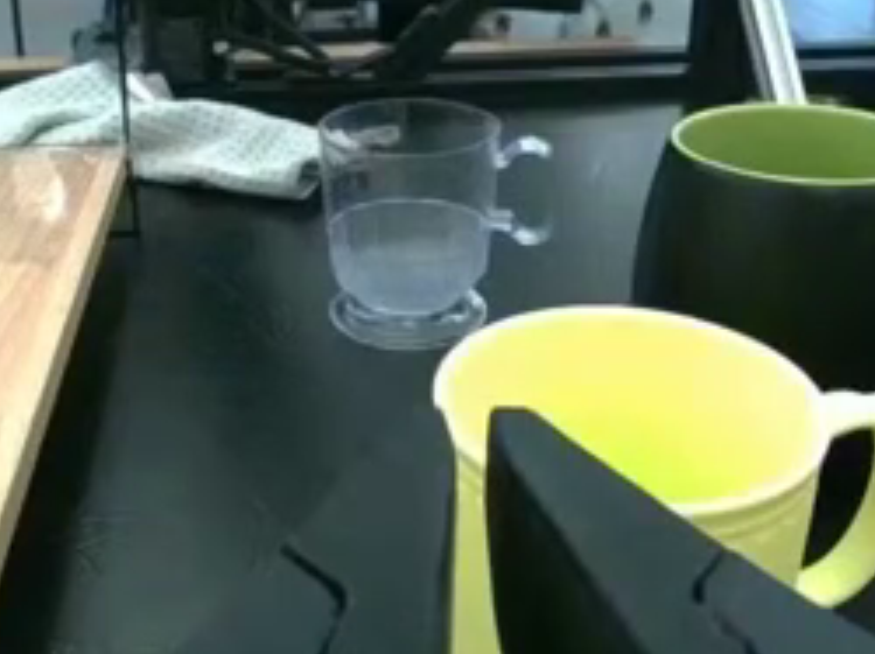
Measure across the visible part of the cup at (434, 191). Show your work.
Physical size ≈ 10.6 cm
Opposite edges: (434, 103), (434, 344)
Size in pixels = 344 - 103 = 241 px
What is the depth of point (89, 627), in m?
0.331
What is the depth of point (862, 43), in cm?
88.3
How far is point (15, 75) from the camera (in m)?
0.818
